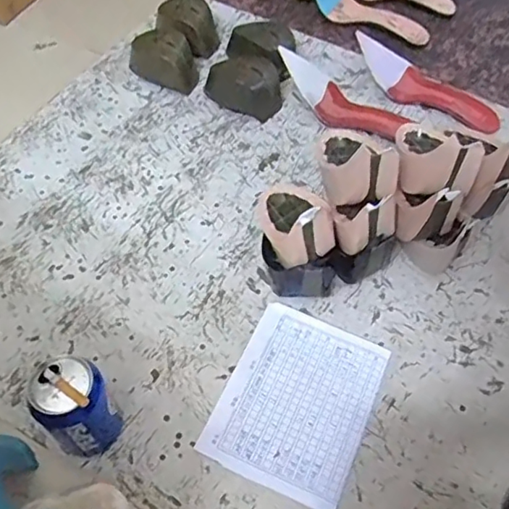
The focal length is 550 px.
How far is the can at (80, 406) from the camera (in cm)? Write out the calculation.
Endpoints: (57, 358), (101, 454)
True span ≈ 9.8 cm
Span in pixels = √((101 − 57)² + (454 − 358)²) = 106 px
Distance = focal length × true span ÷ span in pixels = 550 × 9.8 ÷ 106 = 50.8 cm
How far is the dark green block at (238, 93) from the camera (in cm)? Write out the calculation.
Endpoints: (203, 89), (281, 89)
True span ≈ 11.2 cm
Span in pixels = 281 − 203 = 78 px
Distance = focal length × true span ÷ span in pixels = 550 × 11.2 ÷ 78 = 79.0 cm
